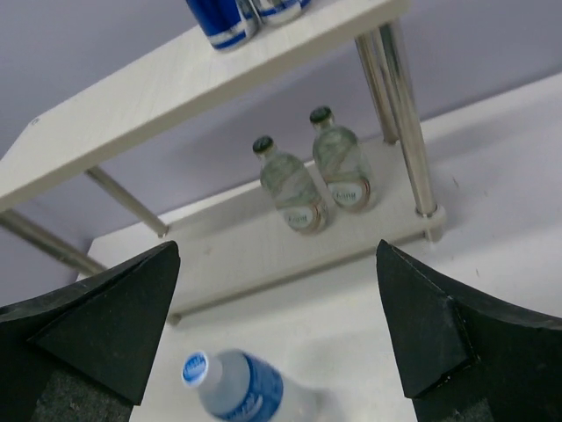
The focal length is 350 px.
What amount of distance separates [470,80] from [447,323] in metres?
0.65

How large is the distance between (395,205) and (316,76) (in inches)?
10.22

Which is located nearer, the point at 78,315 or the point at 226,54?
the point at 78,315

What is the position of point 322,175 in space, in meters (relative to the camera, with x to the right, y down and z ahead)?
(0.045, -0.044, 0.448)

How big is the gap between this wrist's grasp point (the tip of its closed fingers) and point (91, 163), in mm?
268

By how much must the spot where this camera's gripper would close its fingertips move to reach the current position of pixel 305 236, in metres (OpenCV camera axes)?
(0.031, 0.024, 0.374)

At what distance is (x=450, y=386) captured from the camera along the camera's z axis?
79mm

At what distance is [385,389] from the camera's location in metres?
0.41

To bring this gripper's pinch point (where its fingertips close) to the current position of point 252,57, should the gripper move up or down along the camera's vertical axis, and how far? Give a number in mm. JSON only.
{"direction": "up", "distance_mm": 150}

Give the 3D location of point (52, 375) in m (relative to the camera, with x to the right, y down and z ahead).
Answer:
(-0.050, 0.035, 0.072)

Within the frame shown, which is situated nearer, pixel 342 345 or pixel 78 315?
pixel 78 315

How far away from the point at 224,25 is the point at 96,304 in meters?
0.29

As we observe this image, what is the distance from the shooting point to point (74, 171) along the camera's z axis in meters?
0.34

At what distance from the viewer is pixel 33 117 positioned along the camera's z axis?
2.062ft

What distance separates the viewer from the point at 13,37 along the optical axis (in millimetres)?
527

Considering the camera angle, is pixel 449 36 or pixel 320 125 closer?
pixel 320 125

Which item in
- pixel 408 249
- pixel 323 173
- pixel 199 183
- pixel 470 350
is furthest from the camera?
pixel 199 183

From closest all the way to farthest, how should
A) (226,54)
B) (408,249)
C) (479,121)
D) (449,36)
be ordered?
1. (226,54)
2. (408,249)
3. (449,36)
4. (479,121)

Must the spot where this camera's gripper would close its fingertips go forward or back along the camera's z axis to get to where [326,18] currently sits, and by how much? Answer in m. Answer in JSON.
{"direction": "forward", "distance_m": 0.133}

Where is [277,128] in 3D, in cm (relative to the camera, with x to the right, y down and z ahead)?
(-2.1, -15.3, 65.7)

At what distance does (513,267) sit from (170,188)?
654 mm

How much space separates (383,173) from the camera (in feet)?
1.75

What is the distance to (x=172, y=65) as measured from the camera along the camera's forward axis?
384 millimetres

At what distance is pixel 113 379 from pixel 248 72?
25.1 cm

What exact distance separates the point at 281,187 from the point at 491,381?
38.8 cm

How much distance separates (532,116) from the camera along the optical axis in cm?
56.2

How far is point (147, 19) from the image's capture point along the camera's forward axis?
516mm
